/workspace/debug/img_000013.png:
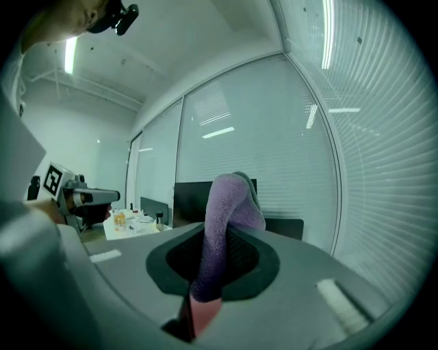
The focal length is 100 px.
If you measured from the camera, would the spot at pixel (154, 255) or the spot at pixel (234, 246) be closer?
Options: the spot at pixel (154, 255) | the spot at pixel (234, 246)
the spot at pixel (154, 255)
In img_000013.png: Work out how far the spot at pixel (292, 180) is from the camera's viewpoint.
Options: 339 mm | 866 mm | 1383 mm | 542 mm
542 mm
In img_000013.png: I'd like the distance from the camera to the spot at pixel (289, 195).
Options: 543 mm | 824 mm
543 mm
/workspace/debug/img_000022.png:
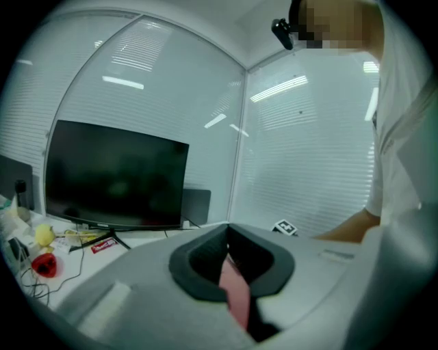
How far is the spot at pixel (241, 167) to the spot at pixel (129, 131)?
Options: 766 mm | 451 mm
766 mm
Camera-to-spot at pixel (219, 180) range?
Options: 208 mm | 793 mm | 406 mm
793 mm
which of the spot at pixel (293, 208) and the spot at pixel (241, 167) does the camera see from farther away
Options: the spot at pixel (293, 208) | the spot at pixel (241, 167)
the spot at pixel (241, 167)
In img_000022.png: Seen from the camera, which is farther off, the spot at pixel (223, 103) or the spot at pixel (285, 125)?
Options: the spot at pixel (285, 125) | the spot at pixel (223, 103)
the spot at pixel (223, 103)
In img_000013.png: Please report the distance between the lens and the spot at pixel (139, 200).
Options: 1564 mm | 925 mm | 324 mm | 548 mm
1564 mm
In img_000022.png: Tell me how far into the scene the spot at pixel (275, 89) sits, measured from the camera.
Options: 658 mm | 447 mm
658 mm
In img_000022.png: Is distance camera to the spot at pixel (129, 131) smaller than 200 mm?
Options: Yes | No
No
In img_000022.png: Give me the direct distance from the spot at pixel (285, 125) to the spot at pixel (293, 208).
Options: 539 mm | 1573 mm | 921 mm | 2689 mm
539 mm
